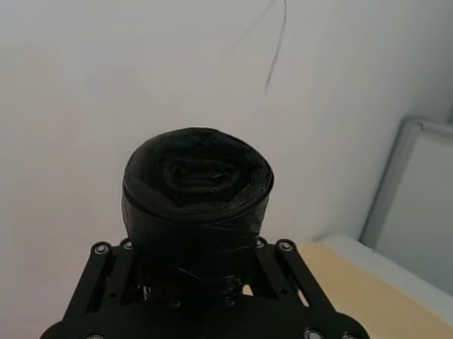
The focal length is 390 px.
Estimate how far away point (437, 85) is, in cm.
78.7
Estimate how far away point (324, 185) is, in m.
0.660
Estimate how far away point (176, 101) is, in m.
0.402
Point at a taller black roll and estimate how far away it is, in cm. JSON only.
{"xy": [199, 185], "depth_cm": 13.1}
